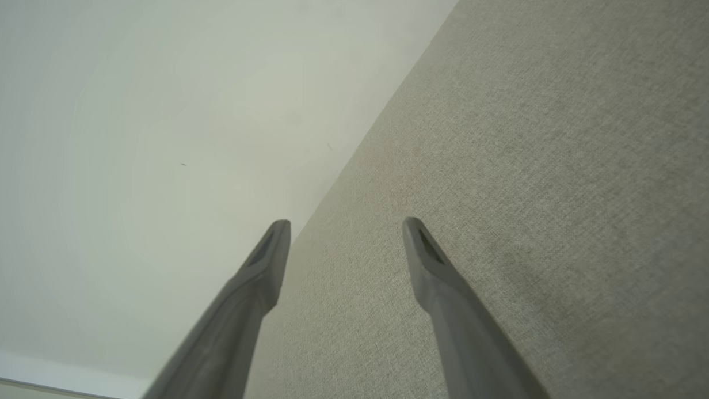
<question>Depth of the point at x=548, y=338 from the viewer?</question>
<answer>121 mm</answer>
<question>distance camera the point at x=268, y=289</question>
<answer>88 mm</answer>
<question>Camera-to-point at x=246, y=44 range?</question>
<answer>528 mm</answer>
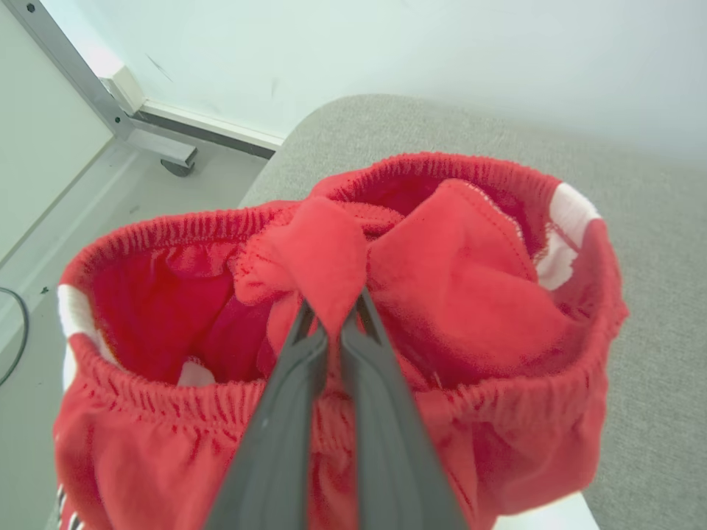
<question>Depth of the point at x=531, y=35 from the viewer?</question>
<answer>389 mm</answer>
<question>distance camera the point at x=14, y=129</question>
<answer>573 mm</answer>
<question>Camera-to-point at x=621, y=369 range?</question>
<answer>209 mm</answer>
